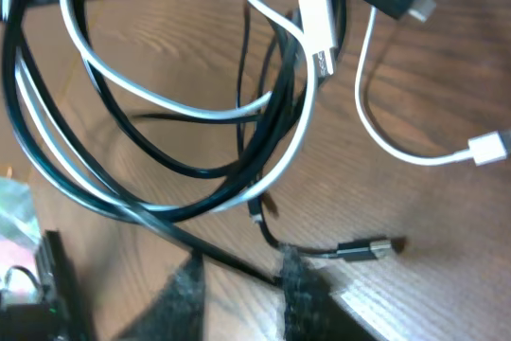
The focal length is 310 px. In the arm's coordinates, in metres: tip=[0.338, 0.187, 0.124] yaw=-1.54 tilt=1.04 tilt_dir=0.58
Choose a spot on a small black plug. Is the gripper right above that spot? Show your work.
Small black plug: pixel (367, 248)
Where the gripper would land: (379, 289)
Offset right in the picture ≈ -0.003 m
Offset up in the picture ≈ 0.024 m
Picture right, in the arm's axes = (cos(yaw), sin(yaw)) = (cos(-1.54), sin(-1.54)) = (0.031, -1.000)
Picture up, in the arm's axes = (-sin(yaw), cos(yaw)) = (1.000, 0.031)
Move = offset right × picture right + offset up × picture up = -0.003 × (0.031, -1.000) + 0.024 × (1.000, 0.031) = (0.024, 0.004) m
Goal = tip + move = (0.338, 0.187) + (0.024, 0.004) = (0.362, 0.191) m
Length of the move = √(0.024² + 0.004²) = 0.024 m
Lined up (within 0.02 m)? 0.024 ≥ 0.02, so no
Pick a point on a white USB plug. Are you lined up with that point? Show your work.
White USB plug: pixel (504, 145)
Where the gripper would land: (379, 289)
Offset right in the picture ≈ 0.077 m
Offset up in the picture ≈ 0.069 m
Picture right, in the arm's axes = (cos(yaw), sin(yaw)) = (cos(-1.54), sin(-1.54)) = (0.031, -1.000)
Picture up, in the arm's axes = (-sin(yaw), cos(yaw)) = (1.000, 0.031)
Move = offset right × picture right + offset up × picture up = 0.077 × (0.031, -1.000) + 0.069 × (1.000, 0.031) = (0.071, -0.075) m
Goal = tip + move = (0.338, 0.187) + (0.071, -0.075) = (0.409, 0.112) m
Length of the move = √(0.071² + (-0.075)²) = 0.103 m
Lined up (within 0.02 m)? 0.103 ≥ 0.02, so no
